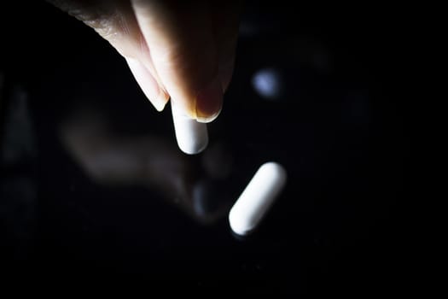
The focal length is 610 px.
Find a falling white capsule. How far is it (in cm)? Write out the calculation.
Location: (257, 198)
Opposite edges: (235, 232), (279, 164)
Size in pixels = sqrt((279 - 235)^2 + (232 - 164)^2) = 81 px
Actual size: about 1.9 cm
Distance from the camera = focal length * actual size / size in pixels = 610 * 1.9 / 81 = 14.3 cm
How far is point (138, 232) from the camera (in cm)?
14.5
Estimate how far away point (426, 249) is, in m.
0.142
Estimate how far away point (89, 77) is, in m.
0.175
